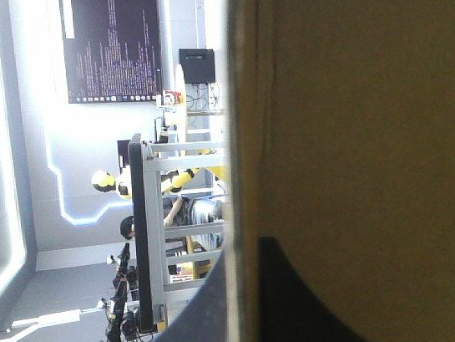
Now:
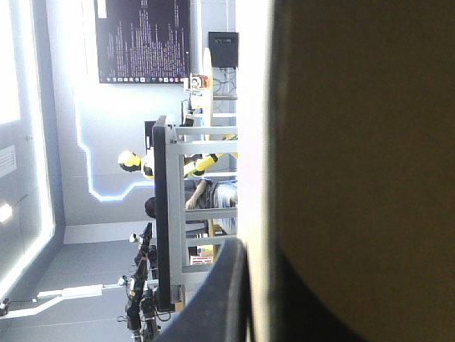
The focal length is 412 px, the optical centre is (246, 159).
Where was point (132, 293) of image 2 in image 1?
[112, 316]
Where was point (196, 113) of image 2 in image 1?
[170, 130]
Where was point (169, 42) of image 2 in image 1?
[139, 60]
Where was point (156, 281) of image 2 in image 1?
[136, 302]
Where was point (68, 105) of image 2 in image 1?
[37, 127]
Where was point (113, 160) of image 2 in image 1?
[86, 181]
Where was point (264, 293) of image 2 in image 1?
moved
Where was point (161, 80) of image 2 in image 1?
[133, 99]
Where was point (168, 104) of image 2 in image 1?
[141, 122]
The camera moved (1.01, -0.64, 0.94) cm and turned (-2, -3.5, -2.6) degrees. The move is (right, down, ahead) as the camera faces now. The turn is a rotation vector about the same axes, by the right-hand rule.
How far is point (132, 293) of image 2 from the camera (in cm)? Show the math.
Match in image 1: (112, 316)
Lens distortion: small
With the camera's turn undone = (112, 316) rotated by (2, 3.5, 2.6) degrees = (134, 292)
Disparity in x = 134 - 132 = 2 px, too small to triangulate
Depth by eye ≈ 190.8 cm
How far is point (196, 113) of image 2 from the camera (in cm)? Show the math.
Match in image 1: (170, 130)
Lens distortion: small
With the camera's turn undone = (170, 130) rotated by (2, 3.5, 2.6) degrees = (197, 113)
Disparity in x = 197 - 196 = 1 px, too small to triangulate
Depth by eye ≈ 385.0 cm
